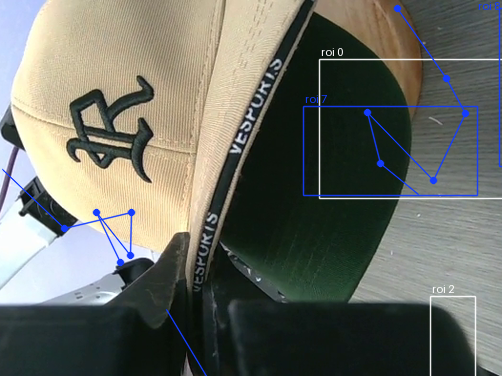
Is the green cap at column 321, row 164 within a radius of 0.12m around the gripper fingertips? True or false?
true
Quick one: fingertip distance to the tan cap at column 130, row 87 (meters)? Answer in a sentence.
The separation between the fingertips and the tan cap at column 130, row 87 measures 0.066m.
